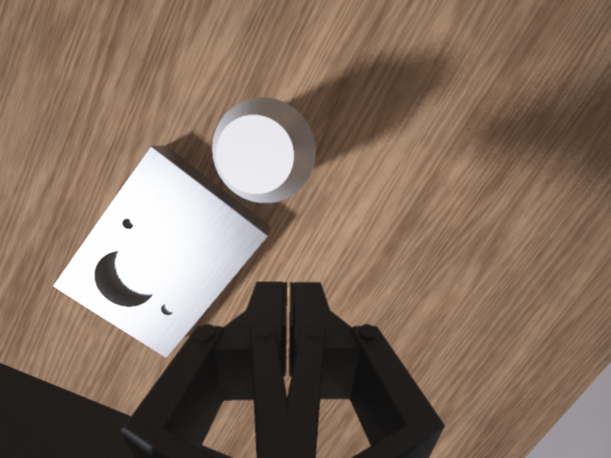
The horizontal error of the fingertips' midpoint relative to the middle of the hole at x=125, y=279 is 13.2 cm.
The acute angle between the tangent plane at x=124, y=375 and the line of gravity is 90 deg.
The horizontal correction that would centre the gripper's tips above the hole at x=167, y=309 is 11.8 cm.
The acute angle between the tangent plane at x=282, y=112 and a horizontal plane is 63 deg.
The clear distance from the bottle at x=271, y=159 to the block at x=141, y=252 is 2.5 cm.
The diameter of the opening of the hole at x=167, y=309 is 1.0 cm.
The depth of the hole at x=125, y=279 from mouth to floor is 1.4 cm.
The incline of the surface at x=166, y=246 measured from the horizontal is 0 deg.
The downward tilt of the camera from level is 75 deg.
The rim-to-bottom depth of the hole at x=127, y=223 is 0.5 cm.
